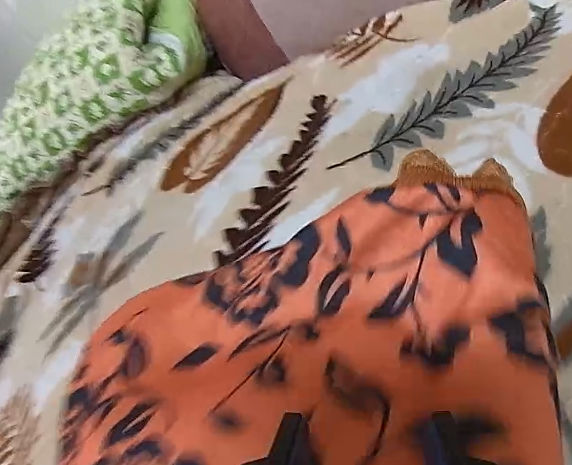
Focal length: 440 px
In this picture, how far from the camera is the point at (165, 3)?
About 57 centimetres
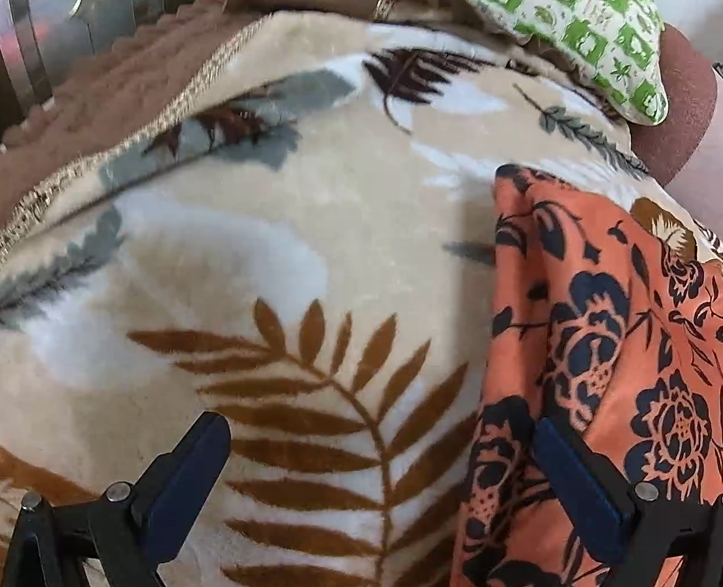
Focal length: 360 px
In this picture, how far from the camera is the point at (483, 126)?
About 25 centimetres
